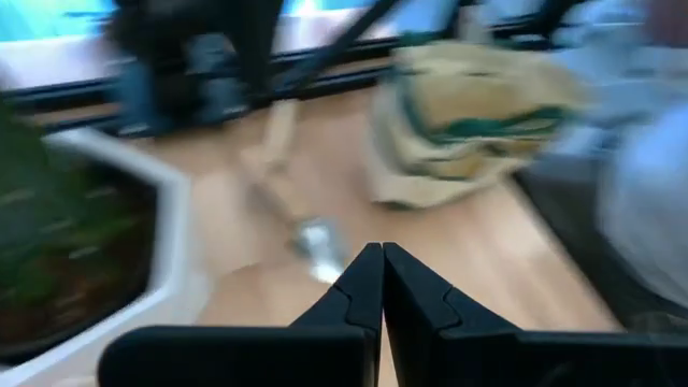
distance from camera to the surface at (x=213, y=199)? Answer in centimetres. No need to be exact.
36
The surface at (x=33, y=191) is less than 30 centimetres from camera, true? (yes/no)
yes
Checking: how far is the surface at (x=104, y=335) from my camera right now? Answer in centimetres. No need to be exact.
17
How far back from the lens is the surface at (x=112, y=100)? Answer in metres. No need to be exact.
0.39
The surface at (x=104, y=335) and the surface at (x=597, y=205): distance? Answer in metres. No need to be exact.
0.79
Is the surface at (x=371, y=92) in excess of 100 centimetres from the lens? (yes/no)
no
